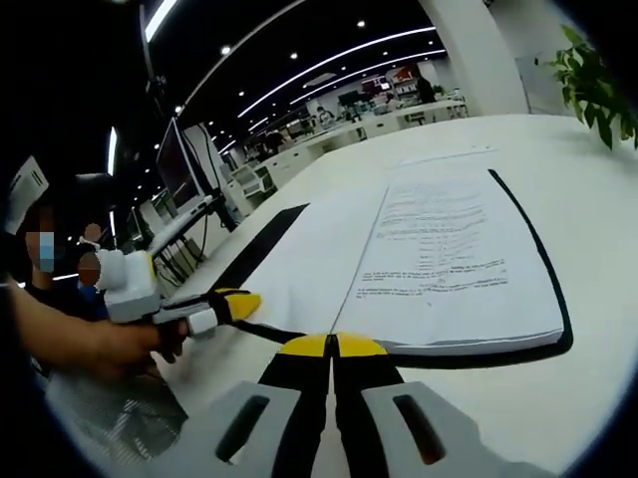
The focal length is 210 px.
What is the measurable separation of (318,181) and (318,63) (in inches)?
203.20

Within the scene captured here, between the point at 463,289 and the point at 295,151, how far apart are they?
107.83 inches

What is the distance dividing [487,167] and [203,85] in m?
4.229

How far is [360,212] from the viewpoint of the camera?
0.315 meters

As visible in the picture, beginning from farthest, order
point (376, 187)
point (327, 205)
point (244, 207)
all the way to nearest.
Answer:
point (244, 207) → point (327, 205) → point (376, 187)

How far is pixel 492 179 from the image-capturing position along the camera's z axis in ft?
0.749

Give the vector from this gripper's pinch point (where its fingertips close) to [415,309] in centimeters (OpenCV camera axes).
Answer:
(6.2, -1.3, 1.8)

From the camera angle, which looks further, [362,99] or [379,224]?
[362,99]

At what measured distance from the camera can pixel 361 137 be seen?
219.44 inches

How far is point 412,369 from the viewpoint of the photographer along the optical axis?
11.7 centimetres

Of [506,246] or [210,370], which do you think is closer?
[506,246]

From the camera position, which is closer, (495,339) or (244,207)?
(495,339)

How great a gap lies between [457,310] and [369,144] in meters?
0.855

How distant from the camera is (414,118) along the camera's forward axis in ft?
12.298

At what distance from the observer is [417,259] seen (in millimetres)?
185

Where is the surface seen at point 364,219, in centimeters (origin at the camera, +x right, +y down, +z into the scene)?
(5.2, -3.4, 29.2)

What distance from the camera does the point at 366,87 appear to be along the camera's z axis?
3.874 metres

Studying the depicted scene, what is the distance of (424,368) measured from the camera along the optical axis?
113 millimetres

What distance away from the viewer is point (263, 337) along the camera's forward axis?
200 millimetres

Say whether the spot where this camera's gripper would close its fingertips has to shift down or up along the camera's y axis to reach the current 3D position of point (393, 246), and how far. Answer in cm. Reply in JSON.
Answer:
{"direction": "up", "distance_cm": 5.9}

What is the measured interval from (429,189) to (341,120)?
617.1 cm

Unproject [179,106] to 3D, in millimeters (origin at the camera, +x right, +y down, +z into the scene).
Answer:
(-2706, -2530, 2504)

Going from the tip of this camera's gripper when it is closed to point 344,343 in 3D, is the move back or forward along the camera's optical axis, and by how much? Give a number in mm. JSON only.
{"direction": "back", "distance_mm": 32}

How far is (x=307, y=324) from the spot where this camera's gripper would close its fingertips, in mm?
59

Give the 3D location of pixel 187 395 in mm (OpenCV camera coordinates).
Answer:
(-162, 177, 154)

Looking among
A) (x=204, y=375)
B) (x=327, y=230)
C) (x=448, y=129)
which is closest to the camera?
(x=204, y=375)
